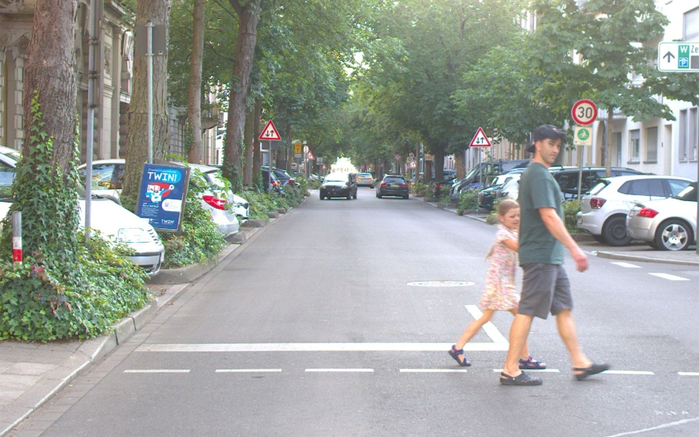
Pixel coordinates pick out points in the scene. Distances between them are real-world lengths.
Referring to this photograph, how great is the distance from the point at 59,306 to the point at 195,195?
7844 millimetres

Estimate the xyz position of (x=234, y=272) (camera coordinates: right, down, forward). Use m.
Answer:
(-1.62, 0.76, 20.58)

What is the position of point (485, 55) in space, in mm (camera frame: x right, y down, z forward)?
(6146, -7332, 66261)

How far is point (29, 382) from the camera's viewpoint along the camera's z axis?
9.95 meters

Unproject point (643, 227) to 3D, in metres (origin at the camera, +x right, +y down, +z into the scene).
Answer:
(5.49, 0.16, 27.33)

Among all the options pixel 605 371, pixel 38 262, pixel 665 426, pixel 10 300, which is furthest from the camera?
pixel 38 262

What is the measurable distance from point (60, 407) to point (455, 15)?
182 feet

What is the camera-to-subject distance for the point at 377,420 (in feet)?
28.9

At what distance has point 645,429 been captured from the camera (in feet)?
28.0

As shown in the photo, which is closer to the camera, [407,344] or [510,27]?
[407,344]

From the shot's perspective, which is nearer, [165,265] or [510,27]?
[165,265]

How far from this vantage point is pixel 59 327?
1175cm

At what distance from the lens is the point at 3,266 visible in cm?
1194

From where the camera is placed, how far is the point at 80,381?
1044 centimetres

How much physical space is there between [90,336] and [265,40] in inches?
1055

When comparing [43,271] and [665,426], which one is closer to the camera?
[665,426]

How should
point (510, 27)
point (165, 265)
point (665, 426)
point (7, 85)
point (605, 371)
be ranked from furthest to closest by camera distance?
1. point (510, 27)
2. point (7, 85)
3. point (165, 265)
4. point (605, 371)
5. point (665, 426)

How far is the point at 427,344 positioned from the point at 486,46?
55236 mm

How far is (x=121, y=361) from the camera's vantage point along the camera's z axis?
11514 millimetres

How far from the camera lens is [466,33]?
2683 inches

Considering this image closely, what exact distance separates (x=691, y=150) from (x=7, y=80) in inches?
960

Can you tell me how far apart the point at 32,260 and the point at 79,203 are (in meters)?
1.28

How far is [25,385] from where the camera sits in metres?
10.0
